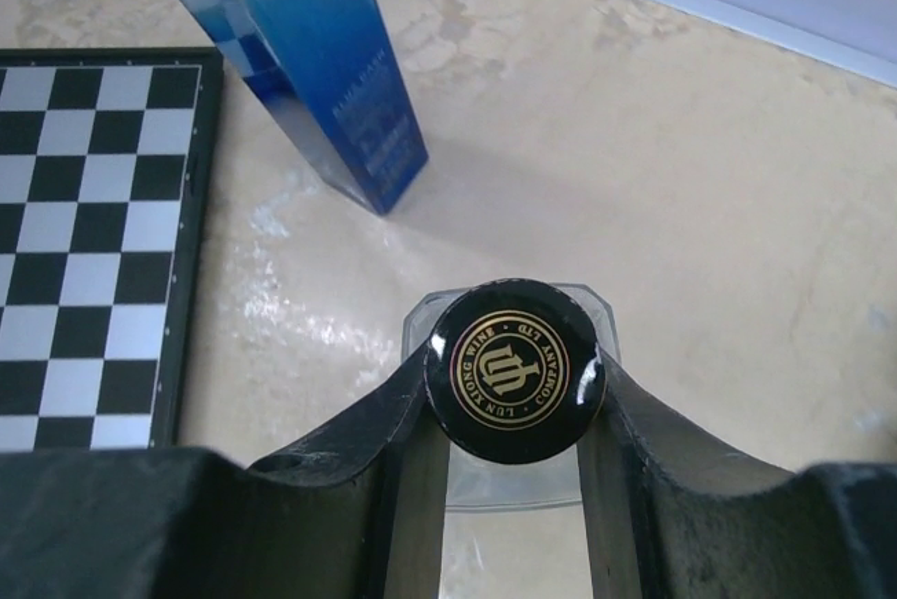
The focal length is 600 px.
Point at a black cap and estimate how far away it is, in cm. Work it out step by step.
Location: (515, 379)
Edges: (493, 283), (533, 462)
Span in the image = √((533 − 493)² + (462 − 283)²) = 183 px
Real span ≈ 3.3 cm
Distance = focal length × real span ÷ span in the image = 600 × 3.3 ÷ 183 = 10.8 cm
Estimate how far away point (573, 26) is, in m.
0.464
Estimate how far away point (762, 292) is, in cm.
41.0
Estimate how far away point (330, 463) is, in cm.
7.5
